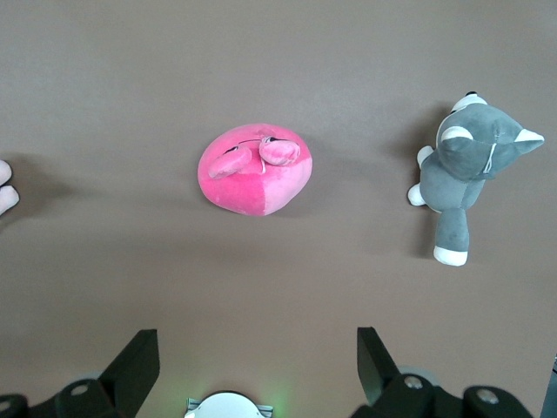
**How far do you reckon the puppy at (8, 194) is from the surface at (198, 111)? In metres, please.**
around 0.385 metres

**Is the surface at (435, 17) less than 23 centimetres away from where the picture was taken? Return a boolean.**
false

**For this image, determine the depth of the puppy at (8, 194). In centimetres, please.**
around 61.5 centimetres

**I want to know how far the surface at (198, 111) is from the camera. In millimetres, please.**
around 613 millimetres

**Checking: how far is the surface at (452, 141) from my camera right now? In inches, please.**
around 19.1 inches

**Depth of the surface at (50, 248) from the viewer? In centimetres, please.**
around 65.9 centimetres

